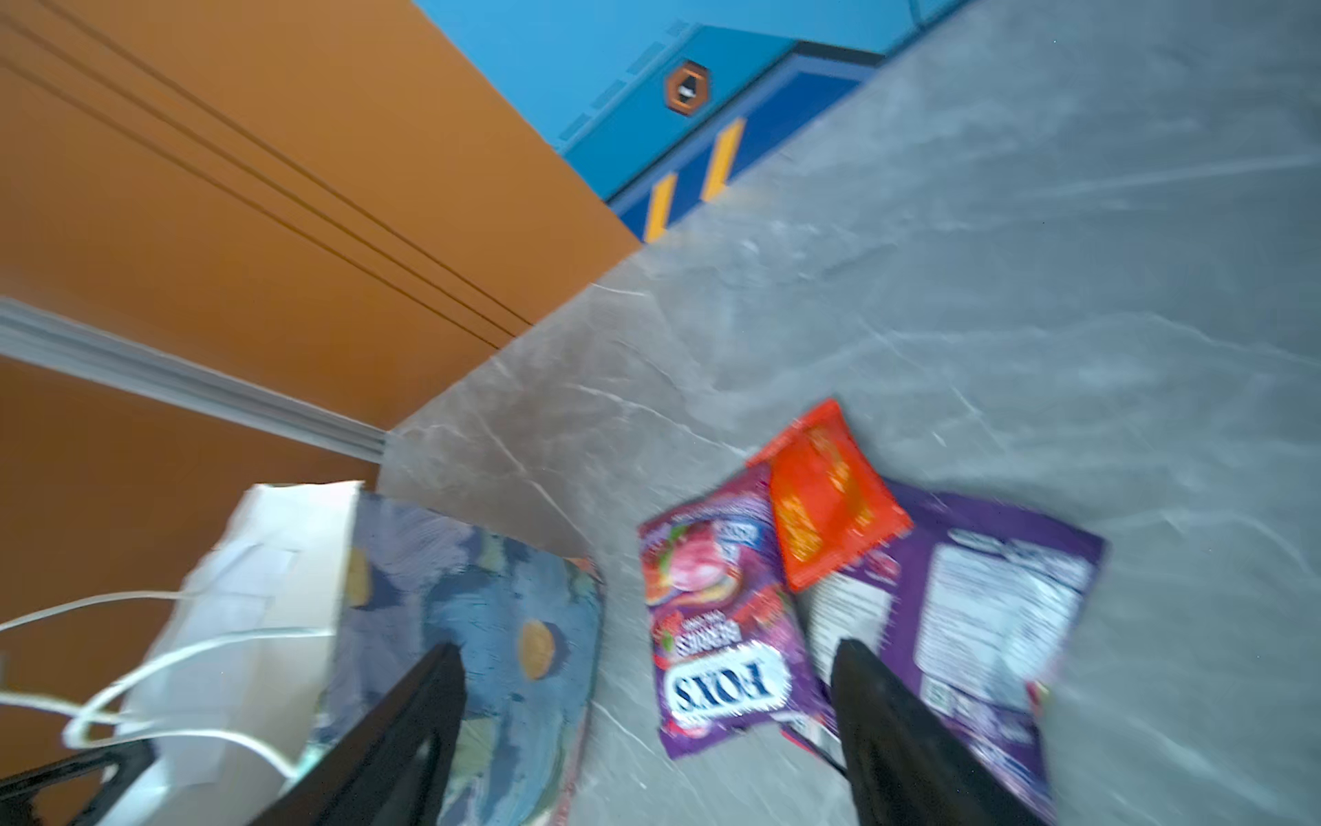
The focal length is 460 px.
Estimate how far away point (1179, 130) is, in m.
0.282
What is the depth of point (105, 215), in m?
0.474
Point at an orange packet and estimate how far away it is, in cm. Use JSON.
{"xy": [836, 509], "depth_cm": 30.6}
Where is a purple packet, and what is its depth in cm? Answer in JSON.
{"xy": [736, 678], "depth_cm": 29.9}
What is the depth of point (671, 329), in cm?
49.3
